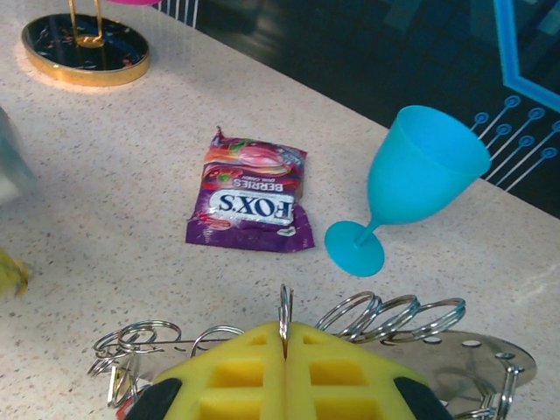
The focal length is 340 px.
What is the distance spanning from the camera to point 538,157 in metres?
0.52

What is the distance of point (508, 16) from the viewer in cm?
42.9

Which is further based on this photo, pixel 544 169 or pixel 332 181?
pixel 544 169

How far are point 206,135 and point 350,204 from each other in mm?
207

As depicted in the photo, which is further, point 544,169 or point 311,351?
point 544,169

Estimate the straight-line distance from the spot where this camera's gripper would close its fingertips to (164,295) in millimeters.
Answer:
239

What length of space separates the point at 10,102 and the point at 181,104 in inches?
7.60

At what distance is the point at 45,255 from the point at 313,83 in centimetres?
47.3

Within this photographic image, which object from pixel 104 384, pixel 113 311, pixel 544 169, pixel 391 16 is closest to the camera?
pixel 104 384

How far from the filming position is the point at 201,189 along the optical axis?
36.4 cm

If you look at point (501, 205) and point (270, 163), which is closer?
point (270, 163)

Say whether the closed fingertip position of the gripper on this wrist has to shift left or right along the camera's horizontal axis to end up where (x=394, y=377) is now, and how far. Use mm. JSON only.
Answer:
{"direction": "right", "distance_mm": 20}

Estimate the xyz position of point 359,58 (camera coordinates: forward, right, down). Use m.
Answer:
(0.535, 0.122, -0.244)

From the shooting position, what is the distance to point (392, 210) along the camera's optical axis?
303 mm

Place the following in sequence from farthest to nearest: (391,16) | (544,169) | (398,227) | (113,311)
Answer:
1. (544,169)
2. (391,16)
3. (398,227)
4. (113,311)

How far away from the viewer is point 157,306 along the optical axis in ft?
0.97

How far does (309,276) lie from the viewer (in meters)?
0.36

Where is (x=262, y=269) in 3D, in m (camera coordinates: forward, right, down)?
(0.348, -0.019, 0.056)

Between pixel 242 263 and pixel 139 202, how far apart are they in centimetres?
12.5

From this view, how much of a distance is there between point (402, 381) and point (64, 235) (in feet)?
1.09

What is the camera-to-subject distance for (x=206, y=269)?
1.085 ft

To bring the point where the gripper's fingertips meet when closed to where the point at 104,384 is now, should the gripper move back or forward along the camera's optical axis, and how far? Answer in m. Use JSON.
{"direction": "forward", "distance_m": 0.157}

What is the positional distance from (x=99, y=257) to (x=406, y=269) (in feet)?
1.07

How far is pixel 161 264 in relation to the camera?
0.32 m

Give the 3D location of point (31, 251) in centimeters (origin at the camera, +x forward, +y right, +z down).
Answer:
(29.4, -21.7, 3.3)

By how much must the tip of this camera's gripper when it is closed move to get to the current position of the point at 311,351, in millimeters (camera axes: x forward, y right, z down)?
(-20, 5, -5)

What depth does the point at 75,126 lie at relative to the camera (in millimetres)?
395
